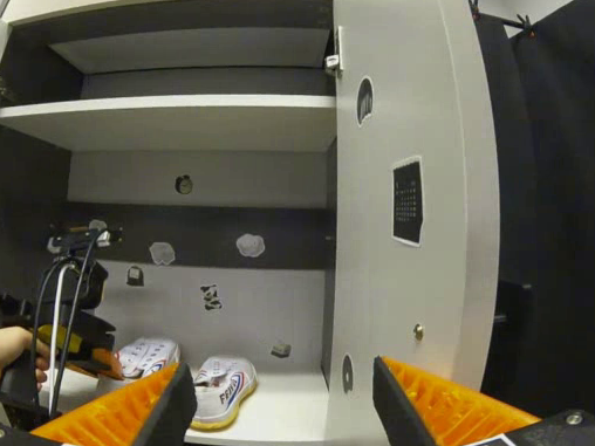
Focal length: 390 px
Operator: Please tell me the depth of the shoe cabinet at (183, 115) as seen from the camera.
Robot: In camera coordinates, the shoe cabinet at (183, 115) has a depth of 407 millimeters.
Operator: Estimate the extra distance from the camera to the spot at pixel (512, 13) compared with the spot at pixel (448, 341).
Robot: Depth-wise, the spot at pixel (512, 13) exceeds the spot at pixel (448, 341) by 1139 millimeters.
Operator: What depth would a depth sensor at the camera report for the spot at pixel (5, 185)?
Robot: The spot at pixel (5, 185) lies at roughly 419 millimeters from the camera.
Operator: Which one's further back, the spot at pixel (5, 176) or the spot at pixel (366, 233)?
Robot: Of the spot at pixel (5, 176) and the spot at pixel (366, 233), the one with the larger depth is the spot at pixel (5, 176).
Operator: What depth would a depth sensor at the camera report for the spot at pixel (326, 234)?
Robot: As far as I can tell, the spot at pixel (326, 234) is 638 millimeters from the camera.
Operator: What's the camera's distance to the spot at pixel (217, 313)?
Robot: The camera sees the spot at pixel (217, 313) at a depth of 629 millimeters.
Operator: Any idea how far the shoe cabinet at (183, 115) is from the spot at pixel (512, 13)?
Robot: The real-world distance between the shoe cabinet at (183, 115) and the spot at pixel (512, 13) is approximately 1733 millimeters.
